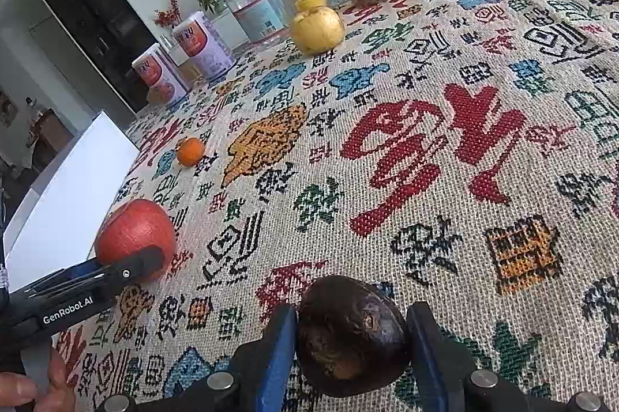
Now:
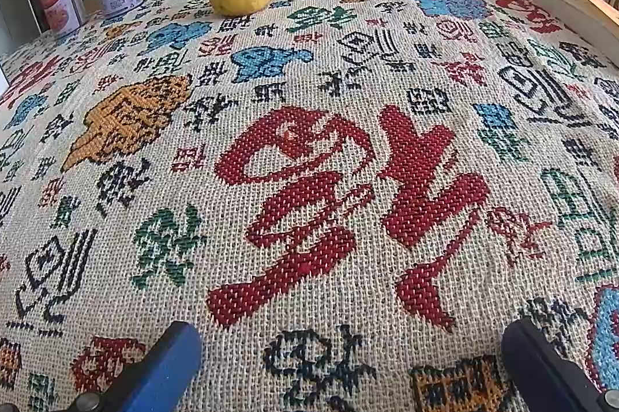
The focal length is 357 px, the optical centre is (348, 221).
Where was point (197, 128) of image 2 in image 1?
[321, 134]
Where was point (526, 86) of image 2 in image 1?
[548, 39]
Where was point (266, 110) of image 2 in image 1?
[366, 110]
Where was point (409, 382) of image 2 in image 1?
[484, 239]
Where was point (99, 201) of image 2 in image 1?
[260, 195]
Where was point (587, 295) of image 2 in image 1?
[609, 167]
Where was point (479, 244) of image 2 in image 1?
[521, 150]
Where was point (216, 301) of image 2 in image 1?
[356, 224]
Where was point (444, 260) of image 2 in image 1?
[498, 166]
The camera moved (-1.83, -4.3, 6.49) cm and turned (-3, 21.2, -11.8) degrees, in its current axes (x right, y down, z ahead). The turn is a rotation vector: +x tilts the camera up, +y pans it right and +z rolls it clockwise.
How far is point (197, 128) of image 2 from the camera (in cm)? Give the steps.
In image 1: (321, 134)
Lens distortion: too large to triangulate
Depth by eye ≈ 17.5 cm
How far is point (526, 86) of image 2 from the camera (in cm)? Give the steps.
In image 1: (548, 39)
Lens distortion: too large to triangulate
Depth by eye ≈ 19.4 cm
